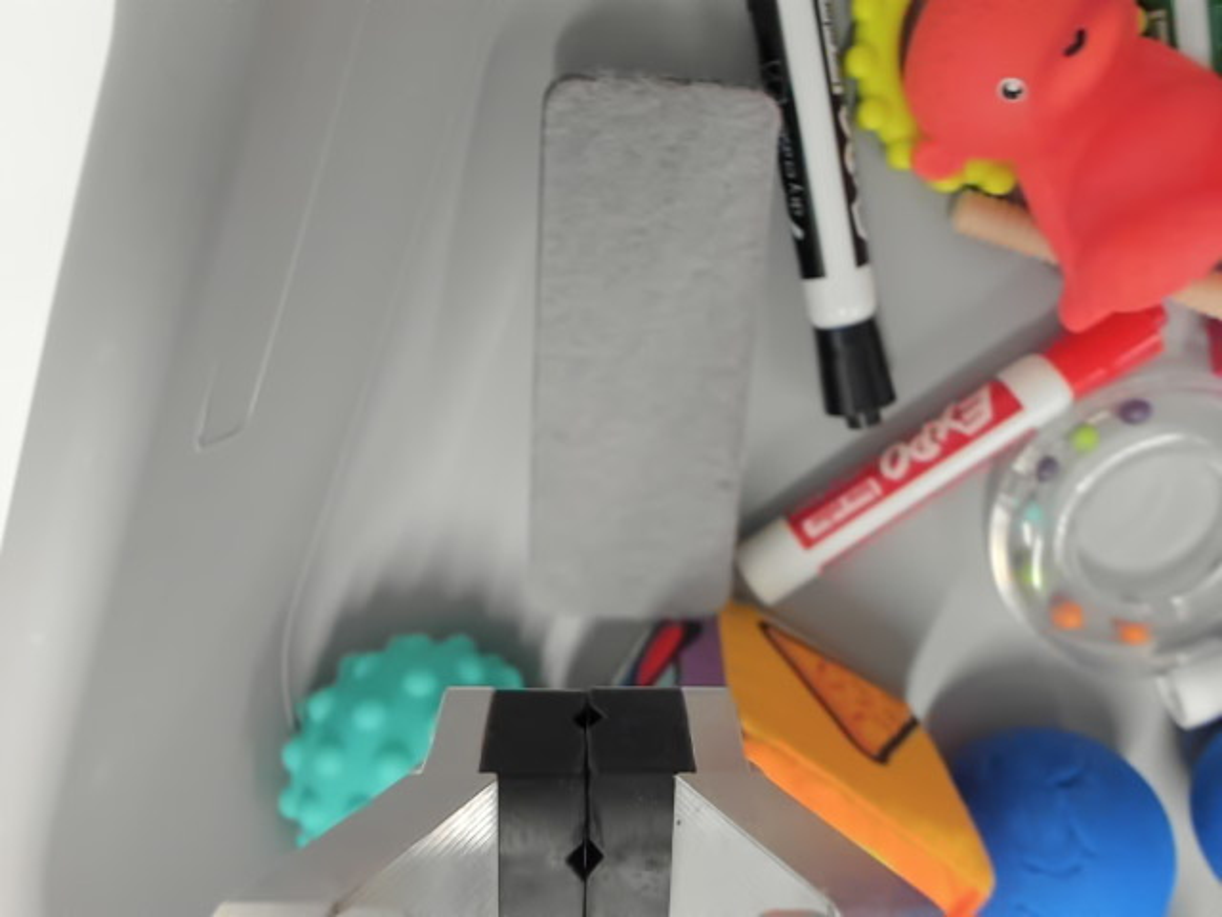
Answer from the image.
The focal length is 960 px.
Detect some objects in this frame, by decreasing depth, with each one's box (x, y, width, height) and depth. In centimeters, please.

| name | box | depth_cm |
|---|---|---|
| red dry-erase marker | [737, 308, 428, 296] | 25.7 |
| blue ball | [953, 728, 223, 189] | 24.7 |
| wooden stick | [951, 191, 271, 128] | 23.4 |
| teal spiky ball | [279, 634, 244, 212] | 23.1 |
| orange fabric toy | [720, 602, 273, 315] | 22.4 |
| yellow spiky ball | [844, 0, 172, 195] | 22.3 |
| black dry-erase marker | [748, 0, 147, 428] | 21.8 |
| gray felt eraser | [527, 76, 252, 543] | 21.6 |
| orange fabric toy | [903, 0, 319, 331] | 20.1 |

